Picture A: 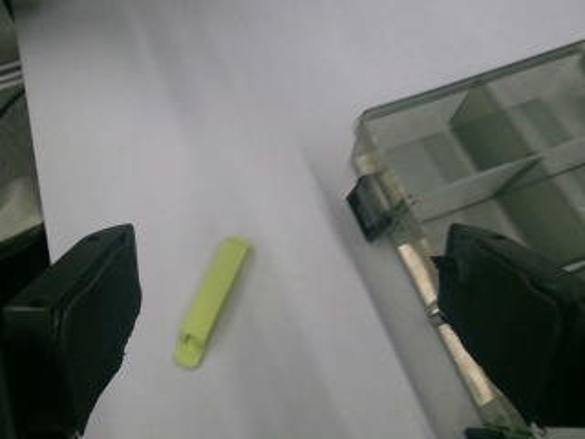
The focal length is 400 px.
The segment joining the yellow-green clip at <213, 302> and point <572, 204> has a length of 7.8 inches.
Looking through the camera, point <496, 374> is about 3.2 inches away.
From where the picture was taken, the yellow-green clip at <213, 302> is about 7.5 inches away.
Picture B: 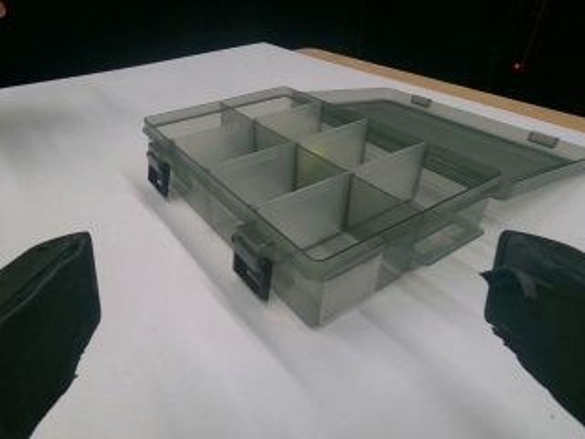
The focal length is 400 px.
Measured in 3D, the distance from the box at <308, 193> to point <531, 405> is 4.9 inches.
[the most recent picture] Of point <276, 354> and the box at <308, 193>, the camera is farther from the box at <308, 193>.
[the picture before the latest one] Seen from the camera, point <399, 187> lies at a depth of 7.0 inches.
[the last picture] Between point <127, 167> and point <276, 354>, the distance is 8.3 inches.
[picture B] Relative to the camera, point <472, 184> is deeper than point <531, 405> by 2.9 inches.
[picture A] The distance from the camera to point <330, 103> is 9.7 inches.
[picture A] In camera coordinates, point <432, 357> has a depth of 7.5 inches.
